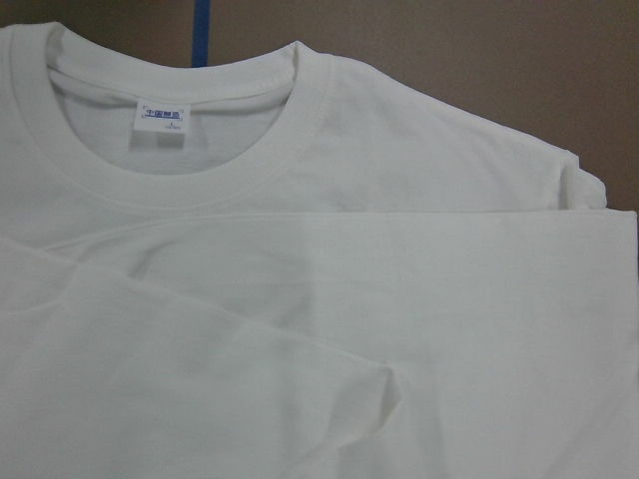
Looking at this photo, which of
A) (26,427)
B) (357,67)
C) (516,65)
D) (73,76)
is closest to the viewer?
(26,427)

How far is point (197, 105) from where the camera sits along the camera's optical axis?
0.288 m

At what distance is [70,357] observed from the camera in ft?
0.775

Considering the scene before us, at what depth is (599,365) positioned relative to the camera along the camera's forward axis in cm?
27.3

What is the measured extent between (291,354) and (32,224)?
0.160 m

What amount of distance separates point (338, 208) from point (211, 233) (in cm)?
7.9

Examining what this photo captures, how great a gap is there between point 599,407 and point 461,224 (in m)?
0.132

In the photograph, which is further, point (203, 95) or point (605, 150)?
point (605, 150)

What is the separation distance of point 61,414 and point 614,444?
29.7 cm

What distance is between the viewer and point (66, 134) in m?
0.271

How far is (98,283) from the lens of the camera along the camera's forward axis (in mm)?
250

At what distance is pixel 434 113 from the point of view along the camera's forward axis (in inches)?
12.38

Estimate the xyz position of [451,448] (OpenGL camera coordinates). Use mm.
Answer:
(73, -117, -257)

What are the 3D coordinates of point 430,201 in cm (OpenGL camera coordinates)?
(7.1, 2.4, -29.7)

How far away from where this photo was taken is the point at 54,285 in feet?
0.811

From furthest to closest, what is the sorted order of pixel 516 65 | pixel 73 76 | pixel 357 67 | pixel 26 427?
pixel 516 65 → pixel 357 67 → pixel 73 76 → pixel 26 427

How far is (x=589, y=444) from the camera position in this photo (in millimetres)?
258

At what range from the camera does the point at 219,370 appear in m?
0.249

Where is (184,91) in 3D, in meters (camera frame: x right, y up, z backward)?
(-0.086, 0.092, -0.289)

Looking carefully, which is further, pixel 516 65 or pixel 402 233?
pixel 516 65

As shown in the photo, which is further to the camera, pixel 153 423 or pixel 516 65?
pixel 516 65

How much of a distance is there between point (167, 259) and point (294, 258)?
72mm

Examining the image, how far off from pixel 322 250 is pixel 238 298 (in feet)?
0.187
